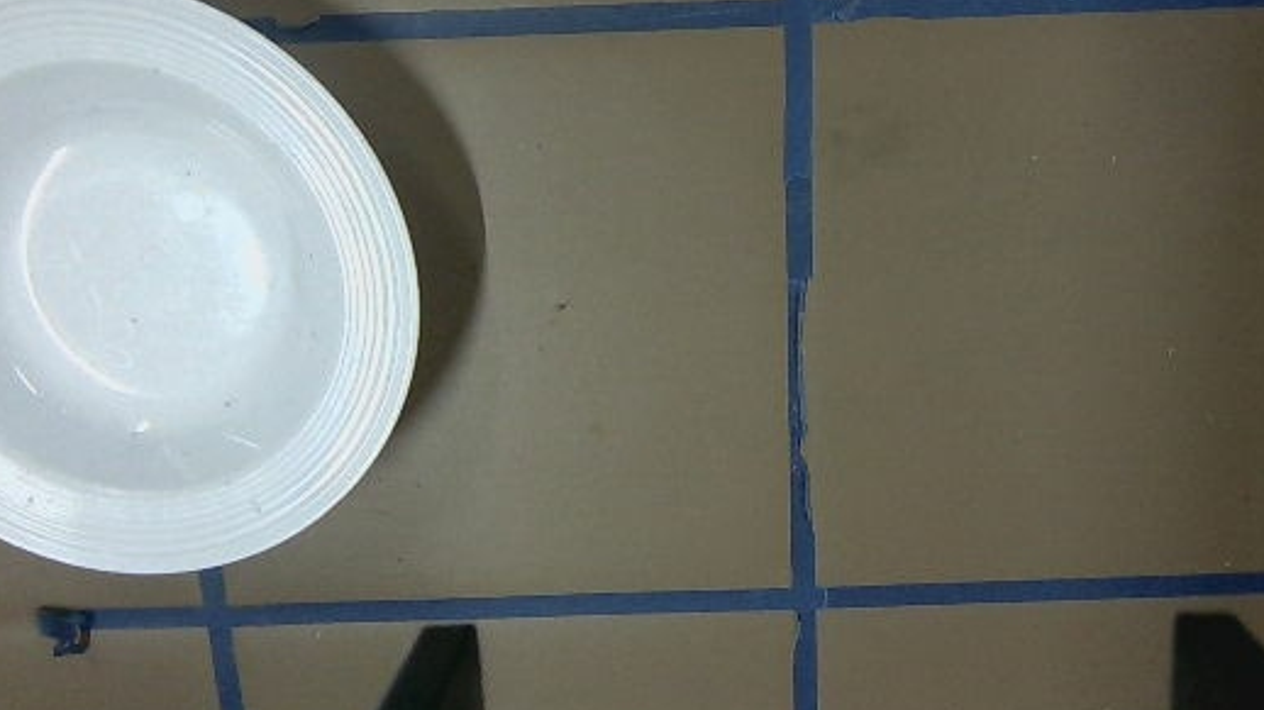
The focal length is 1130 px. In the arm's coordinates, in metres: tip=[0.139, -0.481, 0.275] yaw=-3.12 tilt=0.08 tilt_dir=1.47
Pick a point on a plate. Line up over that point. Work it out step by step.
Plate: at (184, 301)
Where the gripper would land: (775, 259)
Gap right in the image: about -0.226 m
Gap up in the image: about -0.012 m
Image right, in the arm's axes = (cos(yaw), sin(yaw)) = (cos(-3.12), sin(-3.12)) = (-1.000, -0.022)
Image up, in the arm's axes = (-sin(yaw), cos(yaw)) = (0.022, -1.000)
Move = gap right * image right + gap up * image up = -0.226 * (-1.000, -0.022) + (-0.012) * (0.022, -1.000) = (0.226, 0.017) m
New position = tip + move = (0.139, -0.481) + (0.226, 0.017) = (0.365, -0.464) m
Distance to move = sqrt(0.226^2 + 0.017^2) = 0.227 m
Lined up before moving (within 0.02 m)? 0.227 >= 0.02, so no
